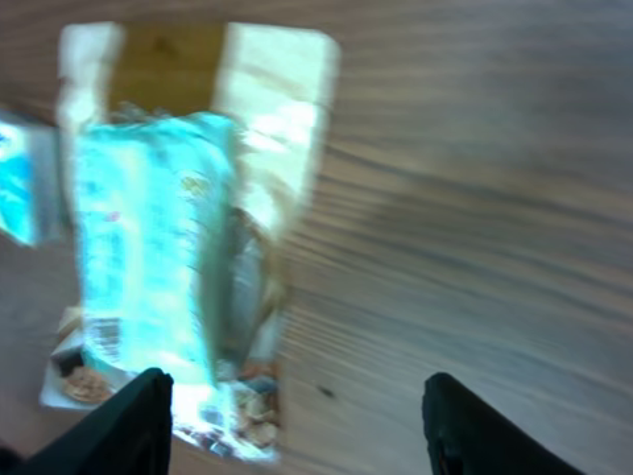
Query: Quick one: depth of the spot at x=228, y=81?
1) 94 millimeters
2) 194 millimeters
3) 45 millimeters
4) 22 millimeters
Result: 2
Query: How much distance separates the camera from the spot at x=238, y=450?
1) 785 millimeters
2) 248 millimeters
3) 441 millimeters
4) 140 millimeters
Result: 2
Query: As seen in the photo, which lies farther from the camera: the spot at x=500, y=98 or the spot at x=408, y=374?
1) the spot at x=408, y=374
2) the spot at x=500, y=98
Result: 1
